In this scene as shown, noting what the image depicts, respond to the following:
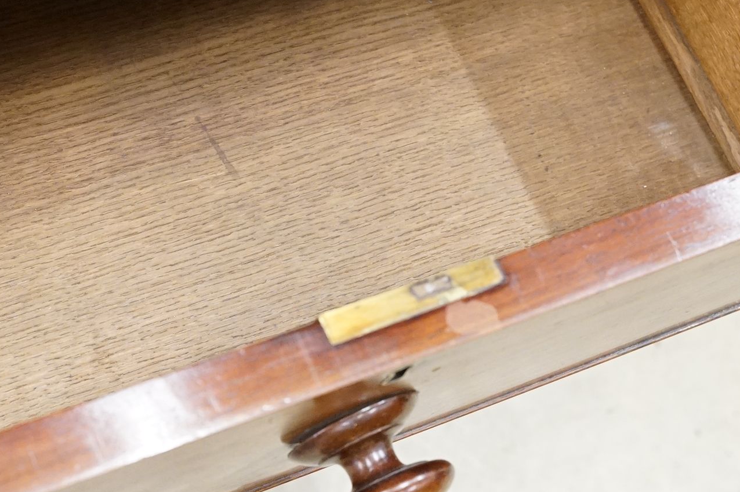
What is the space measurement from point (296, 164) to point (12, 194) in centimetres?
14

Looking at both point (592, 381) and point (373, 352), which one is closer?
point (373, 352)

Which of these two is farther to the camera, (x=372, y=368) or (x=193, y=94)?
(x=193, y=94)

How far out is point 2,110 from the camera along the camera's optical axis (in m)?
0.62

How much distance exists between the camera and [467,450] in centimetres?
106

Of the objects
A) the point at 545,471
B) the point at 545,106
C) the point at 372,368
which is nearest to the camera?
the point at 372,368

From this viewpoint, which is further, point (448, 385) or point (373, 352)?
point (448, 385)

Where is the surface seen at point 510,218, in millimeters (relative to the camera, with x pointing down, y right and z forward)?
(-14, 72, 680)

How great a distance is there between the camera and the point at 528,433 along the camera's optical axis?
108 cm

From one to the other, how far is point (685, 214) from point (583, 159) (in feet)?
0.65

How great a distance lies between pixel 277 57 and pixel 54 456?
1.01 ft

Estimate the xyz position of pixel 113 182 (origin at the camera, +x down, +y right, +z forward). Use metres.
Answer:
(-0.03, -0.13, 0.62)

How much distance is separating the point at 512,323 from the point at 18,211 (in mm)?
248

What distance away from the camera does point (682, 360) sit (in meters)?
1.14

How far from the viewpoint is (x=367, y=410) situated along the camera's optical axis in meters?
0.52

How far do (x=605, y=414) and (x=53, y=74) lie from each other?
0.63 metres

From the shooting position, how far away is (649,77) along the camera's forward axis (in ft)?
2.44

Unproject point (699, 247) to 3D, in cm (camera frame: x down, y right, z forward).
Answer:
(0, 13, 51)

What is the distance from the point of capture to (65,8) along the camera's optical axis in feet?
2.14

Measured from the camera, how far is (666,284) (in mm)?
558

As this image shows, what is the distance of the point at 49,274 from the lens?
59 centimetres

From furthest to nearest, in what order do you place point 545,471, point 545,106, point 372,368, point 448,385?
point 545,471
point 545,106
point 448,385
point 372,368

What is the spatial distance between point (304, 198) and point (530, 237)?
120mm
